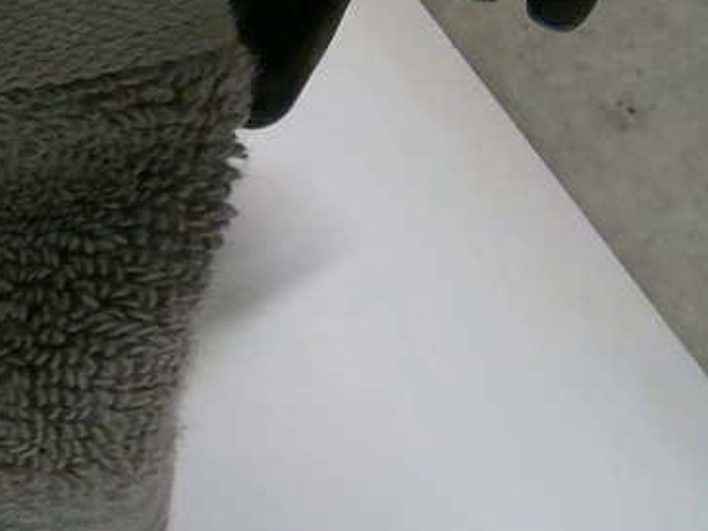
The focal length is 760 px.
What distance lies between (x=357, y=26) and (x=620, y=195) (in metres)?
0.266

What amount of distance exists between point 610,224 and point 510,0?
19.9cm

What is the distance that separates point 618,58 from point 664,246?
151 millimetres

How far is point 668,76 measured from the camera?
594 millimetres

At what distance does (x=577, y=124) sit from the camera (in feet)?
2.067

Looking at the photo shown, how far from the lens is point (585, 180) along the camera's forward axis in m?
0.639

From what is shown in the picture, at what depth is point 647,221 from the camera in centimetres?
62.9

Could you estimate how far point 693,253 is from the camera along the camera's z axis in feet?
2.041

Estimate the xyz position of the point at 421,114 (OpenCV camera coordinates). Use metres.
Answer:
(0.043, -0.098, 0.498)

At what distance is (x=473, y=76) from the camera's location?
24.81 inches

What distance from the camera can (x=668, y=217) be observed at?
2.043ft

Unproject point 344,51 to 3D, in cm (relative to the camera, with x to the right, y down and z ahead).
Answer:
(-0.6, -13.2, 46.3)

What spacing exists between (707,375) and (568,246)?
17.2 centimetres

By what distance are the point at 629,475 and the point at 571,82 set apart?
30.8cm

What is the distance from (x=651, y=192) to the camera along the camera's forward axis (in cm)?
62.3

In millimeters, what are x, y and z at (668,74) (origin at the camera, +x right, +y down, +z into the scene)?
(236, -145, 594)

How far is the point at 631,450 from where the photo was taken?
0.485 metres
